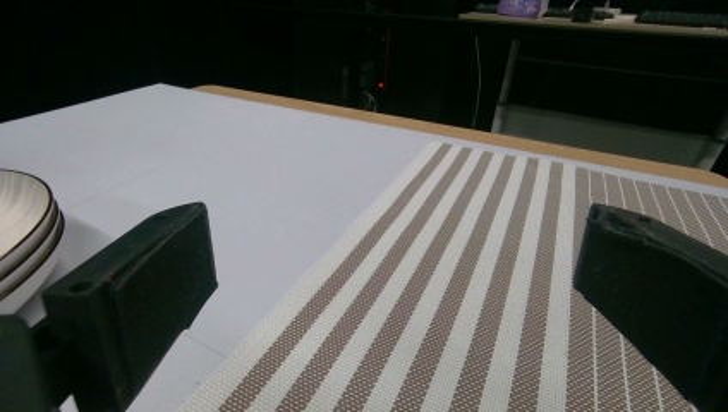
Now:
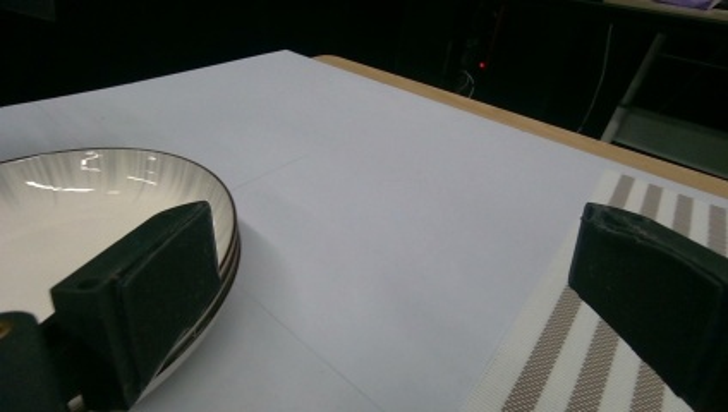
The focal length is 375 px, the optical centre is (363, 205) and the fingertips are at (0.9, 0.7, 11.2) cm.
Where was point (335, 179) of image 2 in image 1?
[186, 180]
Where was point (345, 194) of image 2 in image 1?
[193, 191]
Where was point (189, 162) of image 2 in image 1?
[15, 172]
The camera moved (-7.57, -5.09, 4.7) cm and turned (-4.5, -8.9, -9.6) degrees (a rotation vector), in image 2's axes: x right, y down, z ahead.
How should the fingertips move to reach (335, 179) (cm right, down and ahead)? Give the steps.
Match in image 1: (186, 180)
Lens distortion: small
Without the rotation = (186, 180) rotated by (4.5, 8.9, 9.6) degrees = (260, 129)
Parallax in x = 260 − 335 = -75 px
Pixels from centre = 260 − 363 = -103 px
Depth = (focal length × move right − pixels from centre × move ahead) / parallax = (375 × (-7.57) − (-103) × 4.7) / (-75) = (-2838.75 − (-484.1)) / (-75) = -2354.65 / (-75) = 31.4 cm
Right of the camera = (x − centre x) × depth / focal length = (335 − 363) × 31.4 / 375 = -2.3 cm
Down from the camera = (y − centre y) × depth / focal length = (179 − 205) × 31.4 / 375 = -2.2 cm
Offset = (right, down, depth) − fingertips = (-2.3, -2.2, 31.4) − (0.9, 0.7, 11.2) = (-3.2, -2.9, 20.2) cm
Would the fingertips close on that exact spot? no
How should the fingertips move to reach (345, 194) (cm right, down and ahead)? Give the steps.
Match in image 1: (193, 191)
Lens distortion: small
Without the rotation = (193, 191) rotated by (4.5, 8.9, 9.6) degrees = (265, 141)
Parallax in x = 265 − 345 = -80 px
Pixels from centre = 265 − 363 = -98 px
Depth = (focal length × move right − pixels from centre × move ahead) / parallax = (375 × (-7.57) − (-98) × 4.7) / (-80) = (-2838.75 − (-460.6)) / (-80) = -2378.15 / (-80) = 29.7 cm
Right of the camera = (x − centre x) × depth / focal length = (345 − 363) × 29.7 / 375 = -1.4 cm
Down from the camera = (y − centre y) × depth / focal length = (194 − 205) × 29.7 / 375 = -0.9 cm
Offset = (right, down, depth) − fingertips = (-1.4, -0.9, 29.7) − (0.9, 0.7, 11.2) = (-2.3, -1.6, 18.5) cm
Would the fingertips close on that exact spot? no
